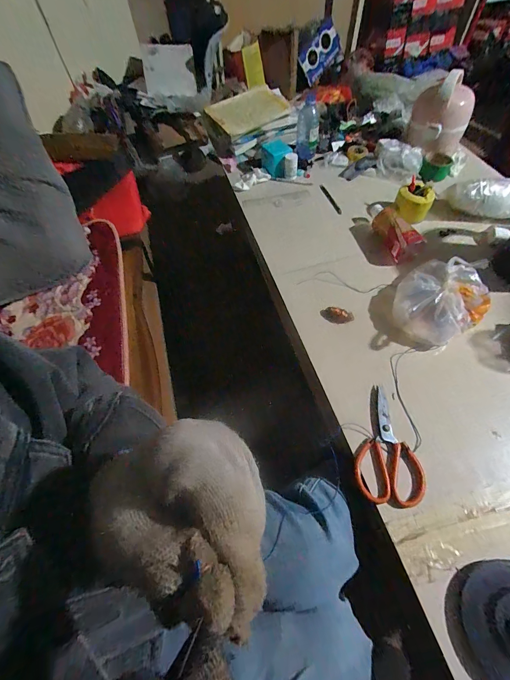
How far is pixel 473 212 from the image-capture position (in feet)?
2.58

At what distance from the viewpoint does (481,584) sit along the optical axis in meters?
0.41

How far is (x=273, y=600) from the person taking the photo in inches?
14.54

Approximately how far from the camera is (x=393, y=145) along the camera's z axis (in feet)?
3.02

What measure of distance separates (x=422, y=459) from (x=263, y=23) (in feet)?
8.29

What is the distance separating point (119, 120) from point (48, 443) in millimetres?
1701

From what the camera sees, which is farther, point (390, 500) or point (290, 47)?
point (290, 47)

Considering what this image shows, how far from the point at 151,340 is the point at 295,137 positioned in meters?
0.84

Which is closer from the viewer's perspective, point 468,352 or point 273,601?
point 273,601

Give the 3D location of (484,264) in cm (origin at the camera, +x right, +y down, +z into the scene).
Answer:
(46.1, -15.1, 61.3)

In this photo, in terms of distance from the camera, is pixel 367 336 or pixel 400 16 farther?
pixel 400 16

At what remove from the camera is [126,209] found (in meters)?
0.98

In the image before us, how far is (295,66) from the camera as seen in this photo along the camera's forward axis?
210.5 cm

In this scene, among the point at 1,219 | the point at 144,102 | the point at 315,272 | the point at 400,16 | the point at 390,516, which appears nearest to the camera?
the point at 390,516

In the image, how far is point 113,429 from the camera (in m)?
0.24

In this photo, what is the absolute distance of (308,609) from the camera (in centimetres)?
38.2

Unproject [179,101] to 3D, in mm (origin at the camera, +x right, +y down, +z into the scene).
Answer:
(-359, -1135, 1461)

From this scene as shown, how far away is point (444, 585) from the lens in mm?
417

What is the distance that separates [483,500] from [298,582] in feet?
1.02

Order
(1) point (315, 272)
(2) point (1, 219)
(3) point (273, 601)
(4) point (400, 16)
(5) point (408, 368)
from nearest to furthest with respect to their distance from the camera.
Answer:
(3) point (273, 601) → (5) point (408, 368) → (1) point (315, 272) → (2) point (1, 219) → (4) point (400, 16)

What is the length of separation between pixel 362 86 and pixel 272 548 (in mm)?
1331

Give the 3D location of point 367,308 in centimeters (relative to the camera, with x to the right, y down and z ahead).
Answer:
(24.8, -6.9, 67.1)

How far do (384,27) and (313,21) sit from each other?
0.46 meters
